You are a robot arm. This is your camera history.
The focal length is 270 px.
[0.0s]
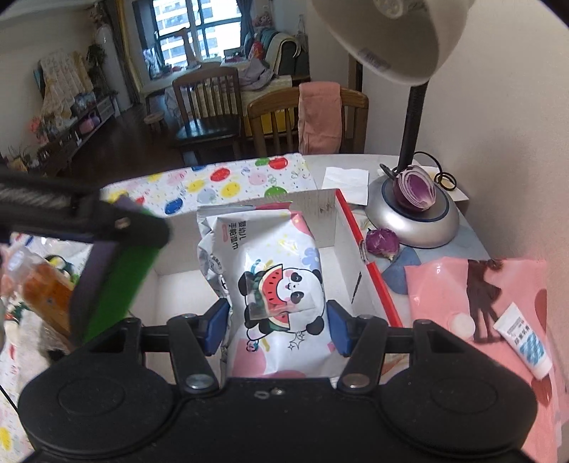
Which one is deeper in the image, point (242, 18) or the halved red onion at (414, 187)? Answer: My answer is point (242, 18).
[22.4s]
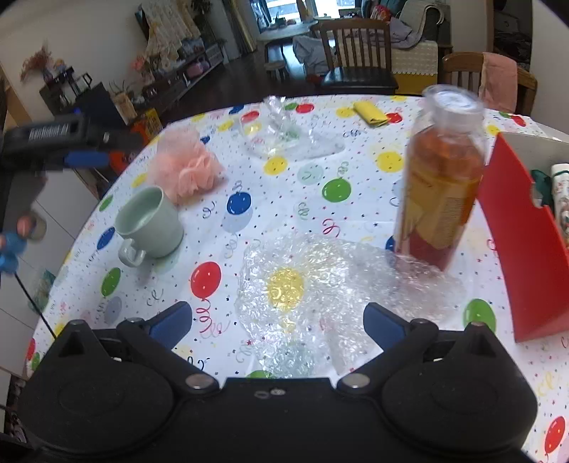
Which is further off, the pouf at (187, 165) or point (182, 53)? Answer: The farther one is point (182, 53).
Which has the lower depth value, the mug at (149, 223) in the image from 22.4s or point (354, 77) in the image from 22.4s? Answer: The nearer one is the mug at (149, 223) in the image from 22.4s.
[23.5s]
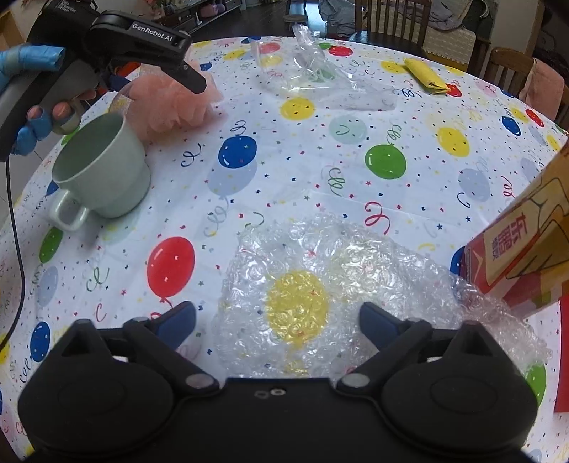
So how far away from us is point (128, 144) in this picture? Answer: Its depth is about 18.2 cm.
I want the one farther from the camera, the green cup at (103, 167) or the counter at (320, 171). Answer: The counter is the more distant one.
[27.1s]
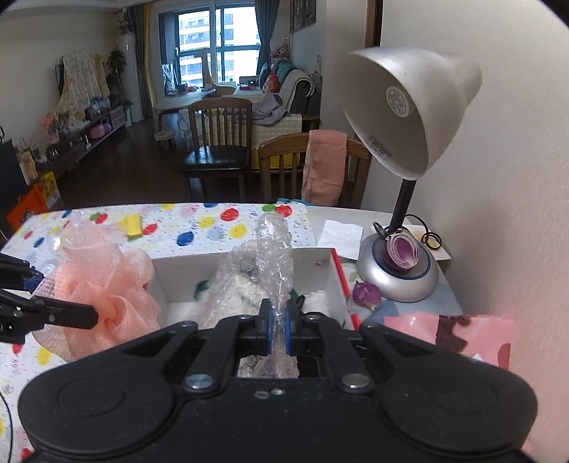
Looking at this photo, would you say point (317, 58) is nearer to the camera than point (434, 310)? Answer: no
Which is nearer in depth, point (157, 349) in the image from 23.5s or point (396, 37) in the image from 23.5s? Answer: point (157, 349) in the image from 23.5s
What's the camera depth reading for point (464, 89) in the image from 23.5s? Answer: I'd estimate 28.1 cm.
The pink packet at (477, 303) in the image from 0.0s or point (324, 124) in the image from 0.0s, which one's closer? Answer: The pink packet at (477, 303) in the image from 0.0s is nearer.
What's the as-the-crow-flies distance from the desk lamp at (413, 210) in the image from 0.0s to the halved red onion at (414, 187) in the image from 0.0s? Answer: Around 3.5 cm, point to point.
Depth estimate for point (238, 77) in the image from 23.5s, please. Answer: 31.9 cm or so.
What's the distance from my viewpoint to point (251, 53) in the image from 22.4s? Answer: It's roughly 365.3 cm from the lens.
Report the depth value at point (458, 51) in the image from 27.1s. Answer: 35.9 cm, roughly.
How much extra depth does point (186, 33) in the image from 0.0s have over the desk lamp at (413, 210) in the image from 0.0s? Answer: I'd say 275.3 cm.
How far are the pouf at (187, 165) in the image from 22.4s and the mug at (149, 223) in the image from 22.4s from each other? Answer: Just about 11.9 cm.
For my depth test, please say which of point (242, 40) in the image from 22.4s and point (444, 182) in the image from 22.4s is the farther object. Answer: Point (242, 40) in the image from 22.4s is further away.
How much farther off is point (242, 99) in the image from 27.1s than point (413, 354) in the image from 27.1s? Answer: It's 145.8 cm farther away.
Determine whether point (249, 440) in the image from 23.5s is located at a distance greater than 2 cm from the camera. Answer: yes
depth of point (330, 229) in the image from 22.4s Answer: About 31.2 cm.
